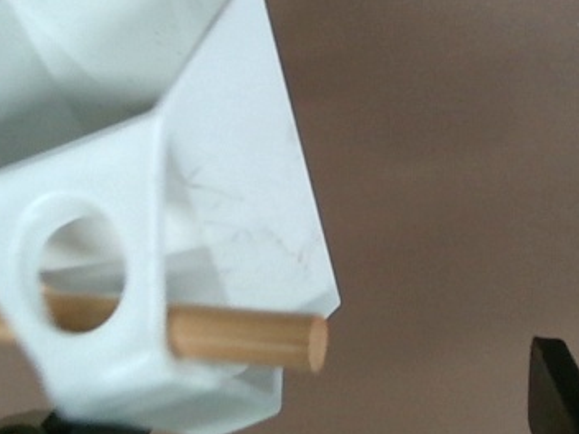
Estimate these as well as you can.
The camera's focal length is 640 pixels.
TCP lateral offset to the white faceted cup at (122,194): Left by 37mm.
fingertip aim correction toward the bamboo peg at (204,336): Left by 23mm, up by 28mm.
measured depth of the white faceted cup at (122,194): 117mm.
